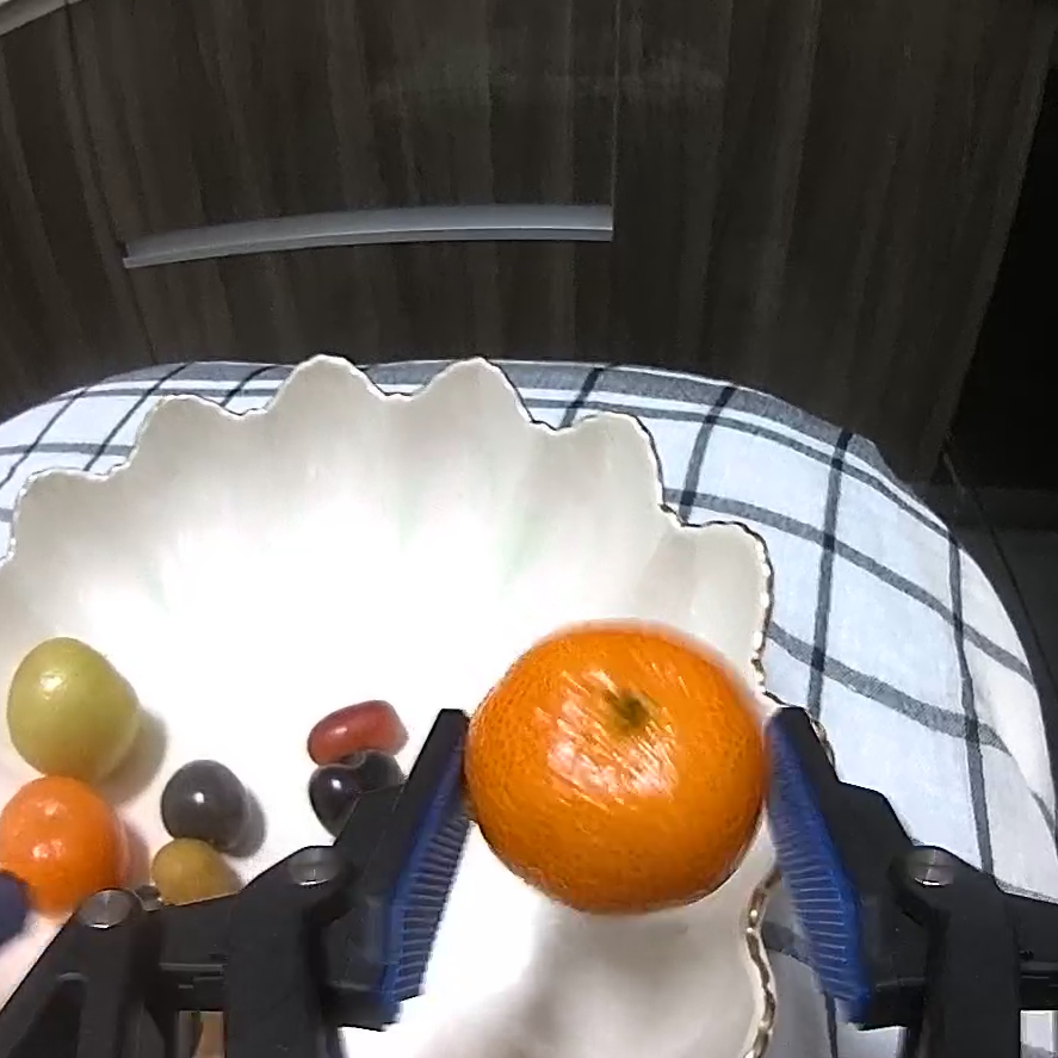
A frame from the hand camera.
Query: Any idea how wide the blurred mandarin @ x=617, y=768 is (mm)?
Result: Roughly 43 mm.
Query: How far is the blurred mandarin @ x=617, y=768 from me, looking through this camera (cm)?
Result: Roughly 9.1 cm.
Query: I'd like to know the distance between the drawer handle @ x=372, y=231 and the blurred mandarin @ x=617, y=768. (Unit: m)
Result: Roughly 0.726 m.
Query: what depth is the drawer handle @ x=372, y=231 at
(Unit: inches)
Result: Roughly 26.8 in.
